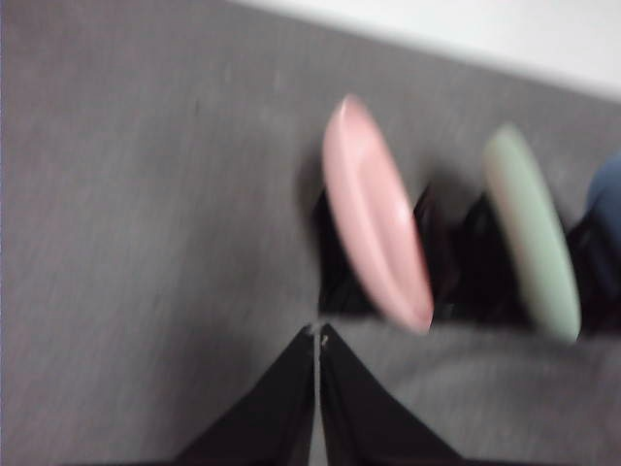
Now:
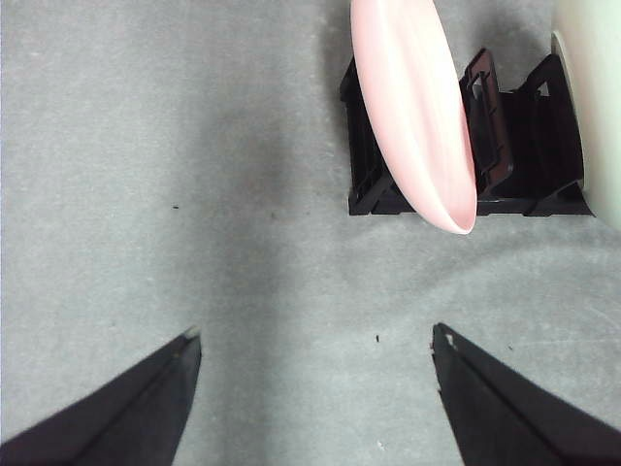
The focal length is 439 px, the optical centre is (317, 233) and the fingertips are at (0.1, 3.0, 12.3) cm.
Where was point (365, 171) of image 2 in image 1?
[334, 273]
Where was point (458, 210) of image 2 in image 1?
[417, 307]
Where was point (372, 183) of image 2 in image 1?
[338, 285]
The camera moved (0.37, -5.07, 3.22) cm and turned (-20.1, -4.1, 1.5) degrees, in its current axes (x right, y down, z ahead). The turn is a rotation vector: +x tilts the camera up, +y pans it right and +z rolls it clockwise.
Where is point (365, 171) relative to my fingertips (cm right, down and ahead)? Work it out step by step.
In image 1: (334, 273)
Lens distortion: small
Corrected for the turn = (334, 273) rotated by (20.1, 4.1, -1.5) degrees = (366, 115)
Shift in y = 115 - 171 = -56 px
Pixels from centre = 115 - 233 = -118 px
Depth = (focal length * move down - pixels from centre * move ahead) / shift = (439 * (-5.07) - (-118) * 3.22) / (-56) = (-2225.73 - (-379.96)) / (-56) = -1845.77 / (-56) = 33.0 cm
Right of the camera = (x - centre x) * depth / focal length = (365 - 317) * 33.0 / 439 = 3.6 cm
Down from the camera = (y - centre y) * depth / focal length = (171 - 233) * 33.0 / 439 = -4.7 cm
From the fingertips = (right, down, depth) - fingertips = (3.6, -4.7, 33.0) - (0.1, 3.0, 12.3) = (3.5, -7.7, 20.7) cm
Between the fingers? no
